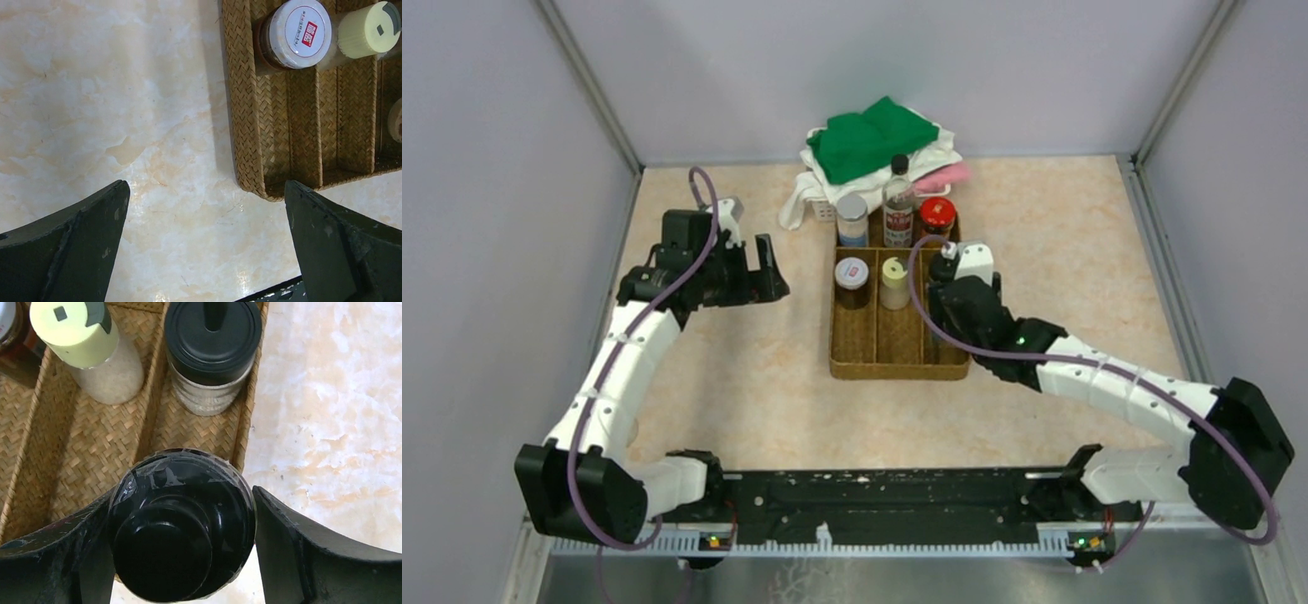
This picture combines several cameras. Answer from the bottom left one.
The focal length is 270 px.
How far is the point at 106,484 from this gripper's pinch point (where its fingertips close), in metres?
0.146

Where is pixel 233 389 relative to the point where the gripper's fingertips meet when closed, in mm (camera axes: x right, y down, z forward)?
(31, -70, 60)

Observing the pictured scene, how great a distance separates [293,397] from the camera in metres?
0.281

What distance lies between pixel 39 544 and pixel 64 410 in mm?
213

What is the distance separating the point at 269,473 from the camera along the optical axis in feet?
0.892

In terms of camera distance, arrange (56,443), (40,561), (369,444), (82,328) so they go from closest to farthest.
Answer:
(40,561)
(82,328)
(56,443)
(369,444)

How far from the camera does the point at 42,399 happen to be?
0.222 m

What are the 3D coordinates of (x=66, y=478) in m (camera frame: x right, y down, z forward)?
(-0.133, 0.024, 0.265)

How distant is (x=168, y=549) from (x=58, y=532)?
3.5cm

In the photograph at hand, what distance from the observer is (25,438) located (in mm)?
210

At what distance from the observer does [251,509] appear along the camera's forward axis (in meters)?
0.116

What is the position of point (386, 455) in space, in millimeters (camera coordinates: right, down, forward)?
(189, 2, 277)

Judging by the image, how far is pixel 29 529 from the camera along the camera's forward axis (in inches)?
9.24

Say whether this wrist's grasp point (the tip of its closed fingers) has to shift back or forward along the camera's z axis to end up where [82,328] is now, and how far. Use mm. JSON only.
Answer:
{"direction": "forward", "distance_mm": 20}

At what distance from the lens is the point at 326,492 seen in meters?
0.271

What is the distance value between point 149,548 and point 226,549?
0.112ft

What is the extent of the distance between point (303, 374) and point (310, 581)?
0.255 metres

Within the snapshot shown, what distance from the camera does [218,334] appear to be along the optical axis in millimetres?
166

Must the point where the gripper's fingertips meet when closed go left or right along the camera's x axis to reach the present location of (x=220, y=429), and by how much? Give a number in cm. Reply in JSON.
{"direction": "right", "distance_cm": 2.5}

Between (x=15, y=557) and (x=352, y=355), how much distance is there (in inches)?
13.01

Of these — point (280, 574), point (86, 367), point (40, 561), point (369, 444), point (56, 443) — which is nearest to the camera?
point (40, 561)

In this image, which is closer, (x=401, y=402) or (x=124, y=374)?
(x=124, y=374)

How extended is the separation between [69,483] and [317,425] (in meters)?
0.256

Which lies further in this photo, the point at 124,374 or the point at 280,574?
the point at 124,374

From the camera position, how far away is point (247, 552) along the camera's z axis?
11.0 centimetres

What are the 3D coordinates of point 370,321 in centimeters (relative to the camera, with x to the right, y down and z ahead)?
(18.2, -14.2, 29.2)

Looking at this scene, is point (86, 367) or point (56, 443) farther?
point (56, 443)
